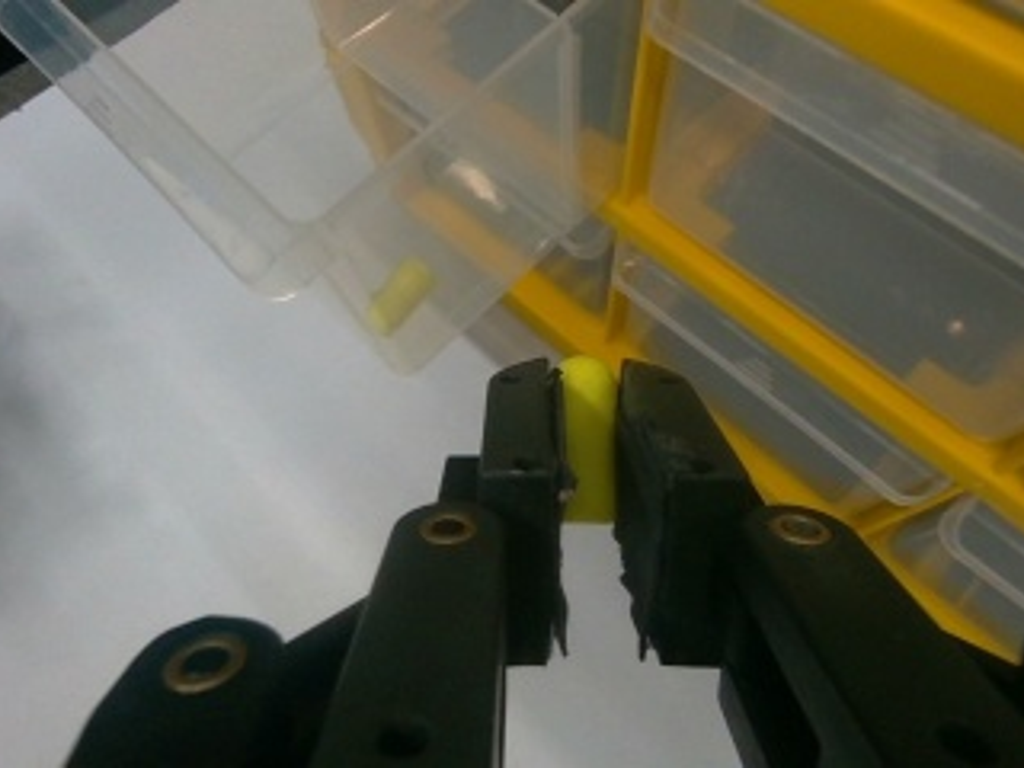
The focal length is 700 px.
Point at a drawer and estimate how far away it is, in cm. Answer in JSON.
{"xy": [782, 408], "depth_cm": 20.7}
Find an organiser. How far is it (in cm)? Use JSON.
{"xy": [443, 136], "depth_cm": 12.8}
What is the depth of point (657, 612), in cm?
8.0
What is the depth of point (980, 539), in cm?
18.4
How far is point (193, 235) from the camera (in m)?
0.36
